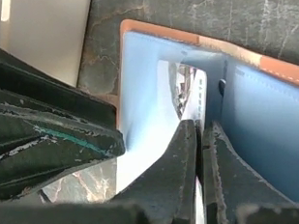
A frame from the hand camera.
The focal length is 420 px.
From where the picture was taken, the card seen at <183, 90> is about 16.6 cm away.
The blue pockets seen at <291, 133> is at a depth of 12.4 cm.
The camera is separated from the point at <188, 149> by 11.3 cm.
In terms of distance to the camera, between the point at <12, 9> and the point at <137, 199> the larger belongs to the point at <12, 9>.
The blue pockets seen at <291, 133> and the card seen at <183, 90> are 5.4 cm apart.
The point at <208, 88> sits 15.2 cm from the camera.
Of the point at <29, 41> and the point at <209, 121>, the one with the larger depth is the point at <29, 41>.
